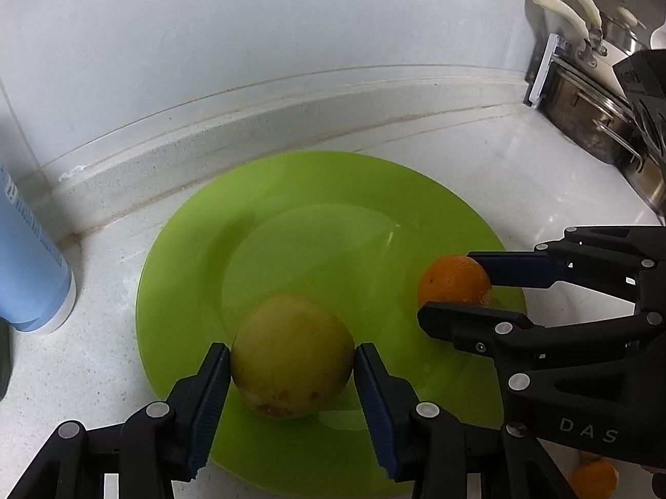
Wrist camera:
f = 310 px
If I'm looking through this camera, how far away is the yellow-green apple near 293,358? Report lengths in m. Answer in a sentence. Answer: The yellow-green apple near 293,358 lies at roughly 0.102 m from the camera.
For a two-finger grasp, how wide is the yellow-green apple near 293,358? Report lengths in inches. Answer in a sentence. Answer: The width of the yellow-green apple near 293,358 is 1.7 in.
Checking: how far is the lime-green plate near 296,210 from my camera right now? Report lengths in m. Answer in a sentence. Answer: Along the camera's viewing axis, the lime-green plate near 296,210 is 0.205 m out.
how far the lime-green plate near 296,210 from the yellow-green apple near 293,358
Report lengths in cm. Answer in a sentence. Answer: The distance separating the lime-green plate near 296,210 and the yellow-green apple near 293,358 is roughly 12.5 cm.
